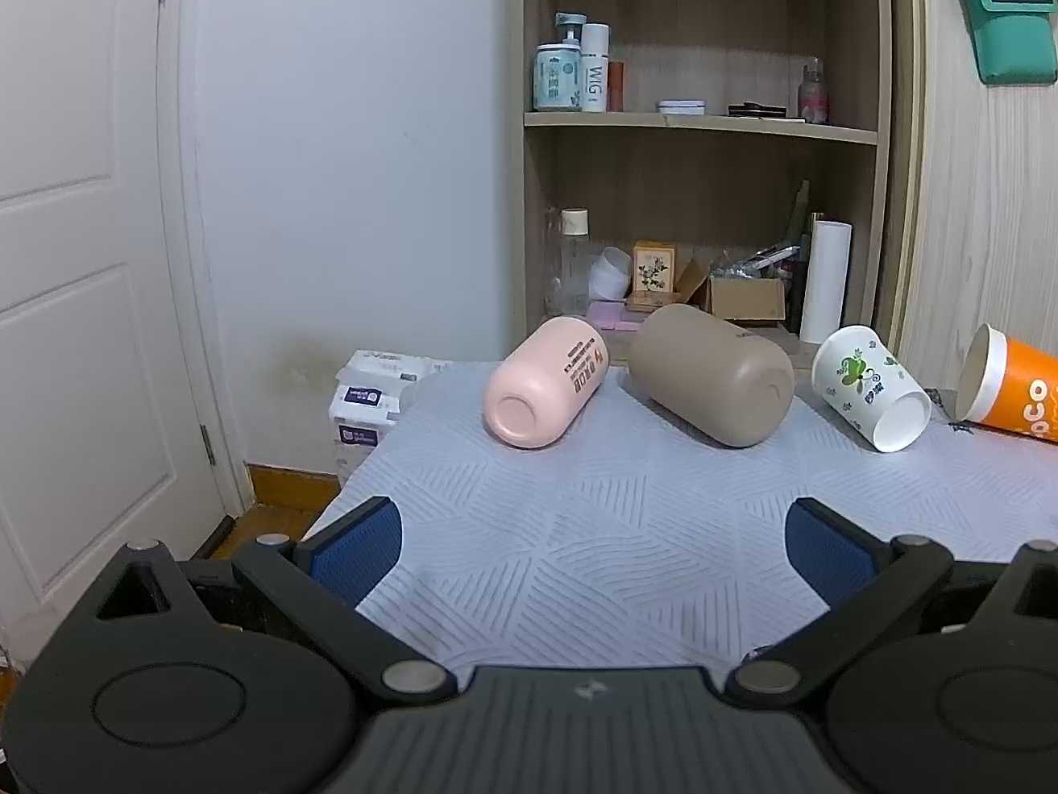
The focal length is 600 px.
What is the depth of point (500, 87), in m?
1.033
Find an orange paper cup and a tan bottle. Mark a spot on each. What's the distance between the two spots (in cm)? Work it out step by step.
Orange paper cup: pixel (1015, 386), depth ≈ 37.4 cm
Tan bottle: pixel (724, 379), depth ≈ 37.1 cm
Gap in the image plane ≈ 24.1 cm
Depth gap = 37.4 - 37.1 = 0.3 cm
Total distance = sqrt(gap in the image plane^2 + depth gap^2) = sqrt(24.1^2 + 0.3^2) = 24.1 cm
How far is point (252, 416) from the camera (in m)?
1.352
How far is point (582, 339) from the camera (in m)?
0.427
